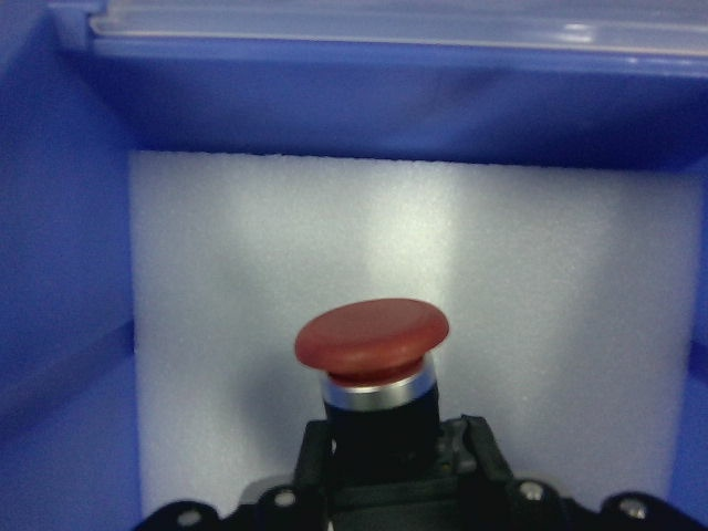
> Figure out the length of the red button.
1.7 in
